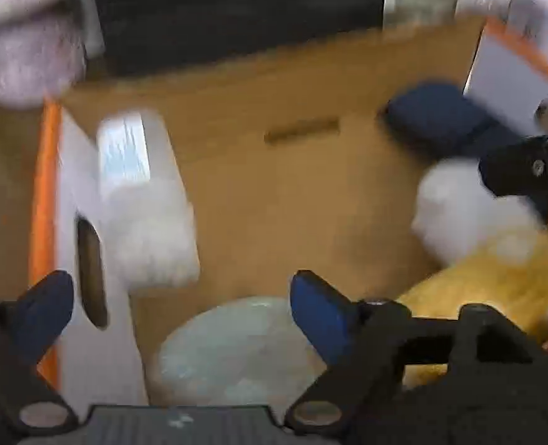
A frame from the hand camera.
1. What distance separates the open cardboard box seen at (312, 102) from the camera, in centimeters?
32.2 cm
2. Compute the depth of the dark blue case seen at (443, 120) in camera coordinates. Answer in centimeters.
29.8 cm
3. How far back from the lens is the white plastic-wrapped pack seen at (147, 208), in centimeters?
21.5 cm
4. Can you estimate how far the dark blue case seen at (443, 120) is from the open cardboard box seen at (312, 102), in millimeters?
94 mm
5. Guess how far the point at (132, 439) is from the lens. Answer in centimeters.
5.6 cm
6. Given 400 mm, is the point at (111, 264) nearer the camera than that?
yes
